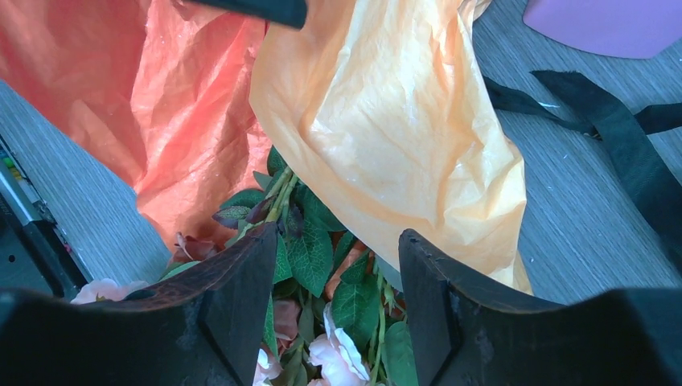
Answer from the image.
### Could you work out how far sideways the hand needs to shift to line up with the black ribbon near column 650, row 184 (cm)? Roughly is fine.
Right 20 cm

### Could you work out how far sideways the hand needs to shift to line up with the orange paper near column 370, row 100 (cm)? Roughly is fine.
Right 2 cm

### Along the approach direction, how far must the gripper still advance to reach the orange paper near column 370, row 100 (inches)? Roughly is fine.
4 in

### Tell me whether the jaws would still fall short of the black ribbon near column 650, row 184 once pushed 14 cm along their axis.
No

